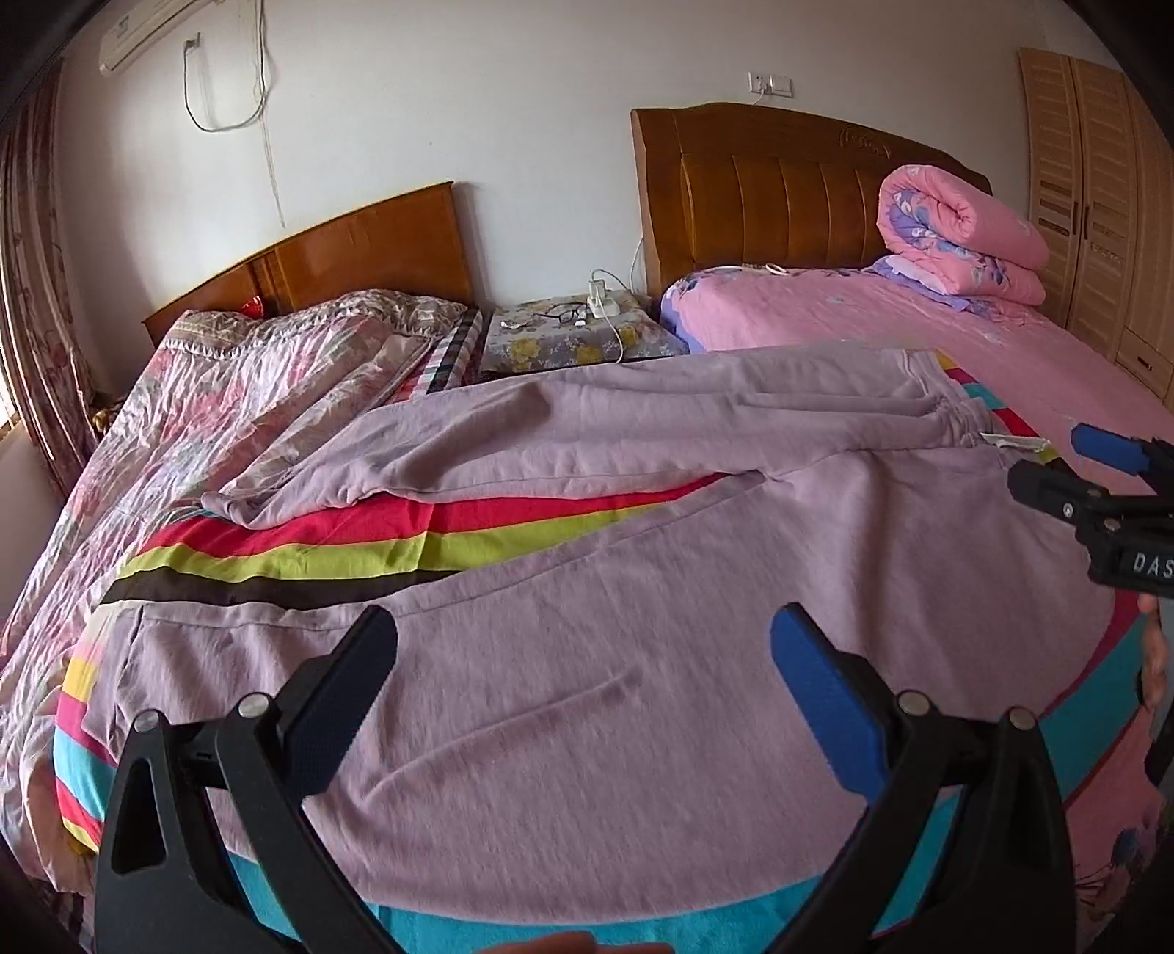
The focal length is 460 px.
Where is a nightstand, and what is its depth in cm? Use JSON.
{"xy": [573, 331], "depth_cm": 124.8}
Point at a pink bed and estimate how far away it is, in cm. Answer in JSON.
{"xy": [954, 331], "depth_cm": 85.7}
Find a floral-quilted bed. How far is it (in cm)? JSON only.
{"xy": [221, 397], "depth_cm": 109.2}
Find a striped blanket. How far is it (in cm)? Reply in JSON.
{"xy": [294, 558], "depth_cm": 34.5}
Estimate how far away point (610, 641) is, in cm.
27.1
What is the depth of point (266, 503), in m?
0.449
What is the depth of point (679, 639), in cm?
26.5
